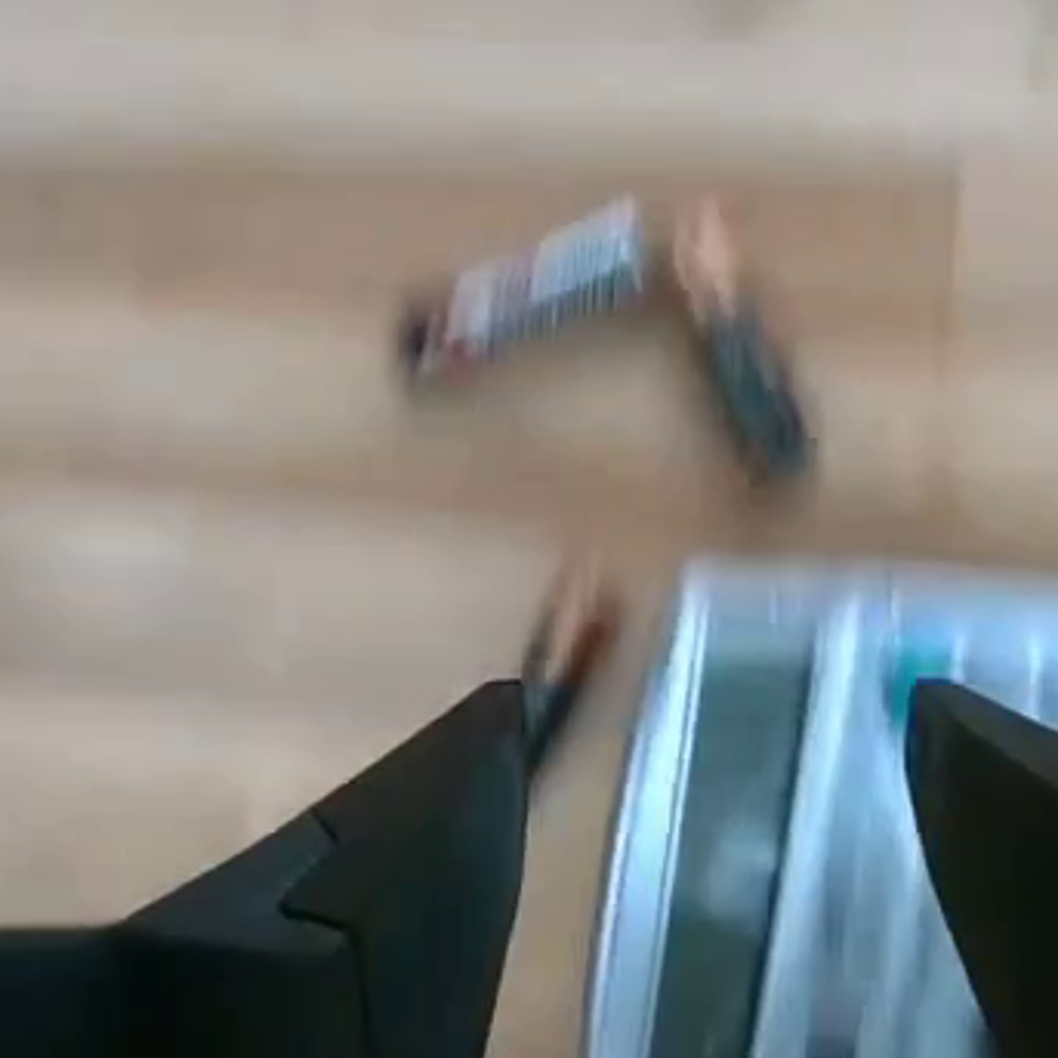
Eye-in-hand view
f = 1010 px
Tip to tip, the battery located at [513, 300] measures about 53 mm.
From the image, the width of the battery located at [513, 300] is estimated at 17 mm.
